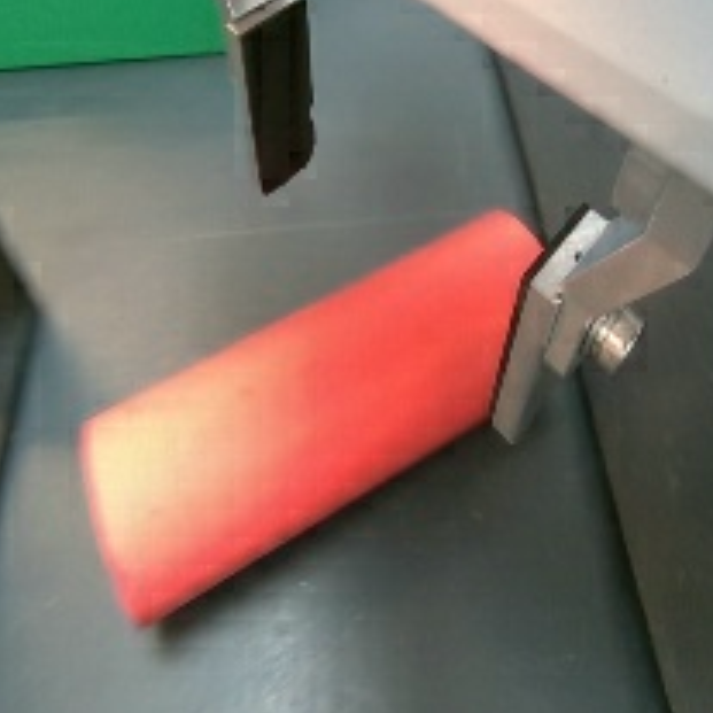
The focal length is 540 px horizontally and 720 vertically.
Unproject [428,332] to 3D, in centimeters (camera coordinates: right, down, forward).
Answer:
(2.2, -0.6, 16.6)

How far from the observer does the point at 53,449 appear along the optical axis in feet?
0.627

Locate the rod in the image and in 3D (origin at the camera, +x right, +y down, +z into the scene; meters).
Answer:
(304,411), at (-0.015, 0.012, 0.155)

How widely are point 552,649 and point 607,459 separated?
0.050 metres

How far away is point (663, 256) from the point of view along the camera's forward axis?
9.8 cm

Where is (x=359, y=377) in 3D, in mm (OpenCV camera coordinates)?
(1, 5, 159)

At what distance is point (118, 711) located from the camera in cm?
15.4

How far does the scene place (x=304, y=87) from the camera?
0.158m

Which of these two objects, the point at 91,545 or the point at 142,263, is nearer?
the point at 91,545

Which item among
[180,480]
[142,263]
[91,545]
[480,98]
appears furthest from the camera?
[480,98]

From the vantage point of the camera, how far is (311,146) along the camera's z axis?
171 millimetres

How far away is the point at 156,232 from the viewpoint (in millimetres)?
237

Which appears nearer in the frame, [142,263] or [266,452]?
[266,452]

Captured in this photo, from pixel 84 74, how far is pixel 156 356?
0.507 feet

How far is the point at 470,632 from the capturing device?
0.530 ft

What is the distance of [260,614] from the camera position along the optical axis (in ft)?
0.541

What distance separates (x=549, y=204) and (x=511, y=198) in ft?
0.073

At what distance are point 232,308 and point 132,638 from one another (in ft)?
0.323
